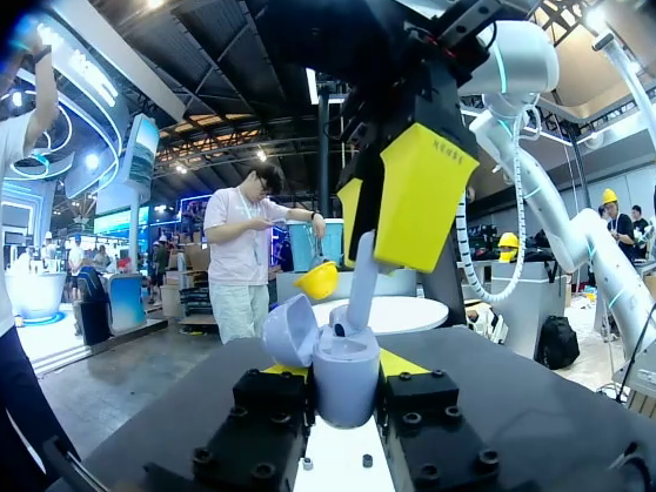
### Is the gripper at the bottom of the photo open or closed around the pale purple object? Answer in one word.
Closed

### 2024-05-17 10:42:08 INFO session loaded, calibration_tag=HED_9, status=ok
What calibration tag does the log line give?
The calibration tag is HED_9.

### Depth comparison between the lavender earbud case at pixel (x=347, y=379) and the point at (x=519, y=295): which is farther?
the point at (x=519, y=295)

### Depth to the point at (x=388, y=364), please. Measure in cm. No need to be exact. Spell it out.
nine centimetres

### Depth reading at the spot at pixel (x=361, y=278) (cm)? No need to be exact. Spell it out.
seven centimetres

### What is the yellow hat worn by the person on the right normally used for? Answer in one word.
Protection

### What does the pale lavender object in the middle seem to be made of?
It seems to be made of smooth plastic.

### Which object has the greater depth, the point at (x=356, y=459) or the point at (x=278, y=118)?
the point at (x=278, y=118)

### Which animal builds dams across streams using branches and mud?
Beavers build dams across streams using branches and mud.

